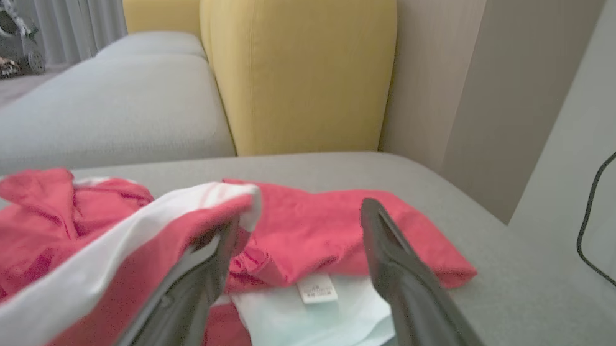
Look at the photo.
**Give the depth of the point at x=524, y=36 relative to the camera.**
Around 48.5 cm.

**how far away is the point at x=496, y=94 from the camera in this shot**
Its depth is about 52.2 cm.

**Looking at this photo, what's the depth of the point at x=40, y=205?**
I'd estimate 21.5 cm.

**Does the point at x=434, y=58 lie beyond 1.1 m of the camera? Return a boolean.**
False

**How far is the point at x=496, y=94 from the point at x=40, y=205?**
About 61.7 cm, straight-line.

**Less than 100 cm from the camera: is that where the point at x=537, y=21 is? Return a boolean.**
True

